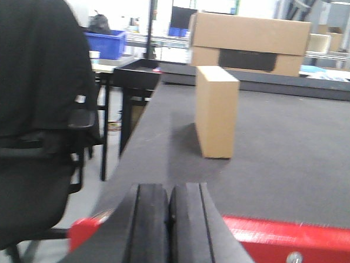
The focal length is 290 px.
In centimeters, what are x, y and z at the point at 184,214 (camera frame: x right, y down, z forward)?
(0.3, 2.6, 9.2)

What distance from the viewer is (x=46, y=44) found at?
1.03 meters

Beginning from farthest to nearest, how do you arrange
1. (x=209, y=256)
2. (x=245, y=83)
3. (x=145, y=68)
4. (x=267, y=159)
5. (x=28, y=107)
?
(x=145, y=68) > (x=245, y=83) > (x=28, y=107) > (x=267, y=159) > (x=209, y=256)

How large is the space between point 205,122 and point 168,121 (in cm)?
24.5

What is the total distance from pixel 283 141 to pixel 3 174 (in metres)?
0.91

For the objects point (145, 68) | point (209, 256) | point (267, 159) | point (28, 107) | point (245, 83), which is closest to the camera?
point (209, 256)

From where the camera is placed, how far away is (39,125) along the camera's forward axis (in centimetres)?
108.5

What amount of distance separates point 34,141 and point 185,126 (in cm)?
70.6

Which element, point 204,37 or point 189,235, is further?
point 204,37

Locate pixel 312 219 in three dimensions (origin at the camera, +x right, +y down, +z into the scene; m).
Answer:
(0.184, 0.117, 0.407)

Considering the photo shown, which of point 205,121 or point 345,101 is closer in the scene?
point 205,121

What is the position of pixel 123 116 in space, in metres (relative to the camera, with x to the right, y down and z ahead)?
(-0.293, -0.084, 1.633)

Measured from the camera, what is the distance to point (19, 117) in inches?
41.17

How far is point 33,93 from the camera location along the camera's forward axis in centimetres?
105.7

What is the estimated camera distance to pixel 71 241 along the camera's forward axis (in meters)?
0.24

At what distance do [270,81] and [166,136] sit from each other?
0.68 metres

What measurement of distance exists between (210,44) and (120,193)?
0.90 metres

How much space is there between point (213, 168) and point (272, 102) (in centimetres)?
63.9

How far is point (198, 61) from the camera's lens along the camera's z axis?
1163 millimetres

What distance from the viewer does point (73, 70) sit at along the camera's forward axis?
3.659ft

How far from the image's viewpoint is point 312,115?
36.97 inches

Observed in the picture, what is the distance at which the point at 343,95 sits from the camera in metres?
1.18
